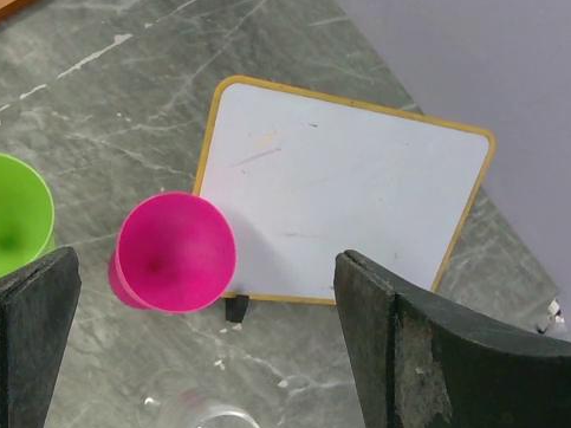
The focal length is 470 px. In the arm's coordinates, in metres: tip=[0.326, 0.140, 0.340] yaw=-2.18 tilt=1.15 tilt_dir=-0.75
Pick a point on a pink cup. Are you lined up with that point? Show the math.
Pink cup: at (174, 255)
Going straight down, the gripper lands at: (138, 289)
Error right in the image ≈ 0.037 m
Error up in the image ≈ 0.033 m
Image right, in the arm's axes = (cos(yaw), sin(yaw)) = (cos(-2.18), sin(-2.18)) = (-0.572, -0.820)
Image up, in the arm's axes = (-sin(yaw), cos(yaw)) = (0.820, -0.572)
Move = error right · image right + error up · image up = 0.037 · (-0.572, -0.820) + 0.033 · (0.820, -0.572) = (0.006, -0.049) m
Target = tip + move = (0.326, 0.140) + (0.006, -0.049) = (0.332, 0.091) m
Length of the move = √(0.006² + (-0.049)²) = 0.049 m
Lined up (within 0.02 m)? 0.049 ≥ 0.02, so no
